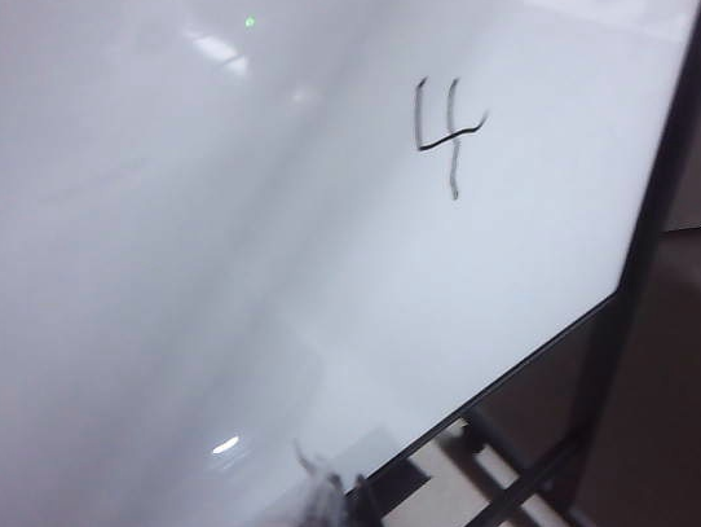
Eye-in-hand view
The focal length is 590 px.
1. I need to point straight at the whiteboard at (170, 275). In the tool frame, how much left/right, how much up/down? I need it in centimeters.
Left by 10.4 cm and down by 6.5 cm.
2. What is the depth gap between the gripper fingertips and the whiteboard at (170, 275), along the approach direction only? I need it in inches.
7.2 in.
